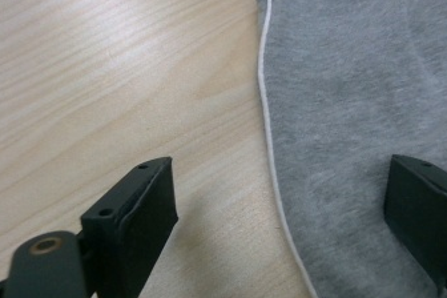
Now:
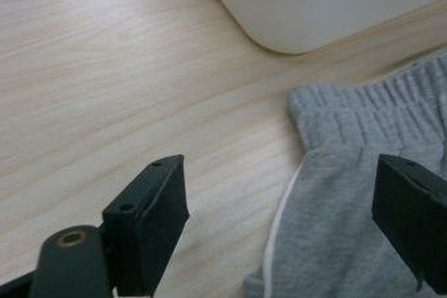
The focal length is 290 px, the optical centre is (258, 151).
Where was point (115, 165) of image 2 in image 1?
[44, 15]
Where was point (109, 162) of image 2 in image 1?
[40, 14]
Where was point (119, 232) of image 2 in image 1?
on the gripper
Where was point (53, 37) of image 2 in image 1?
out of view
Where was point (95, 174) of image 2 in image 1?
[29, 22]
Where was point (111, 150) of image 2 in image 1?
[42, 6]
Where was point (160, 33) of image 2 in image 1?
out of view
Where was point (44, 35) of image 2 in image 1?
out of view
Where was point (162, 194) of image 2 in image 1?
on the gripper
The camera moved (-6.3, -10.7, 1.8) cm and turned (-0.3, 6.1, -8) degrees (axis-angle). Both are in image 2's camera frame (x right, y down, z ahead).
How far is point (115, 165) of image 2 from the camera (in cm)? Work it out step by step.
In image 1: (44, 15)
Lens distortion: small
Corrected for the turn = (44, 15) rotated by (0.3, -6.1, 8) degrees = (15, -32)
Disparity in y = -32 - 165 = -197 px
Pixels from centre = -32 - 151 = -183 px
Depth = (focal length * move down - pixels from centre * move ahead) / disparity = (290 * (-10.7) - (-183) * 1.8) / (-197) = (-3103 - (-329.4)) / (-197) = -2773.6 / (-197) = 14.1 cm
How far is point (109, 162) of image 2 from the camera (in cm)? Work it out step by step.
In image 1: (40, 14)
Lens distortion: small
Corrected for the turn = (40, 14) rotated by (0.3, -6.1, 8) degrees = (11, -34)
Disparity in y = -34 - 162 = -196 px
Pixels from centre = -34 - 151 = -185 px
Depth = (focal length * move down - pixels from centre * move ahead) / disparity = (290 * (-10.7) - (-185) * 1.8) / (-196) = (-3103 - (-333)) / (-196) = -2770 / (-196) = 14.1 cm
